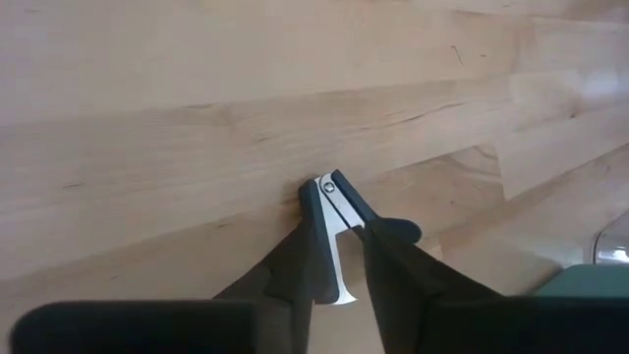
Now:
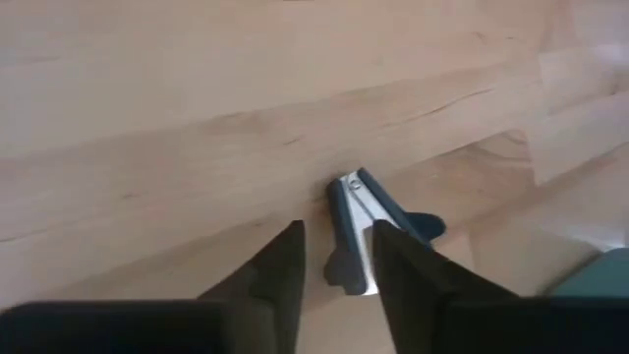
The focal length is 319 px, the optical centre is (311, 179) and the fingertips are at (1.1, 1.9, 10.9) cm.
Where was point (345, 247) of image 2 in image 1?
[316, 253]
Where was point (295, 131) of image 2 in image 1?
[268, 128]
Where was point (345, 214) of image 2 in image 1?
[318, 218]
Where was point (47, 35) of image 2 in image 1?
out of view
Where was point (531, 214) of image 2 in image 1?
[499, 228]
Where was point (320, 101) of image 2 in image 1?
[296, 99]
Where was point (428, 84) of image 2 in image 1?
[406, 92]
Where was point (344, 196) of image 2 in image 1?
[318, 198]
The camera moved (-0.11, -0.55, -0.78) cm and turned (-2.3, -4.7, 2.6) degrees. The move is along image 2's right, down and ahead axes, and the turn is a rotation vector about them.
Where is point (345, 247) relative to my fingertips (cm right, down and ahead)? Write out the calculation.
Same point in image 1: (316, 253)
Lens distortion: small
With the camera's turn undone = (316, 253) rotated by (2.3, 4.7, -2.6) degrees = (345, 239)
Parallax in y = 239 - 247 = -8 px, too small to triangulate
Depth by eye: about 14.4 cm
Right of the camera = (x - centre x) * depth / focal length = (345 - 311) * 14.4 / 319 = 1.5 cm
Down from the camera = (y - centre y) * depth / focal length = (247 - 179) * 14.4 / 319 = 3.1 cm
From the fingertips = (right, down, depth) - fingertips = (1.5, 3.1, 14.4) - (1.1, 1.9, 10.9) = (0.4, 1.2, 3.5) cm
Would the fingertips close on that exact spot? no
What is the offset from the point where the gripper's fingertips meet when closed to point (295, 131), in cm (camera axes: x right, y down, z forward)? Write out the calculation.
Same point in image 1: (268, 128)
Lens distortion: small
With the camera's turn undone = (268, 128) rotated by (2.3, 4.7, -2.6) degrees = (292, 117)
Parallax in y = 117 - 131 = -14 px
Pixels from centre = 117 - 179 = -62 px
Depth = (focal length * move down - pixels from centre * move ahead) / parallax = (319 * (-0.55) - (-62) * (-0.78)) / (-14) = (-175.45 - 48.36) / (-14) = -223.81 / (-14) = 16.0 cm
Right of the camera = (x - centre x) * depth / focal length = (295 - 311) * 16.0 / 319 = -0.8 cm
Down from the camera = (y - centre y) * depth / focal length = (131 - 179) * 16.0 / 319 = -2.4 cm
From the fingertips = (right, down, depth) - fingertips = (-0.8, -2.4, 16.0) - (1.1, 1.9, 10.9) = (-1.9, -4.3, 5.1) cm
Would the fingertips close on that exact spot? no
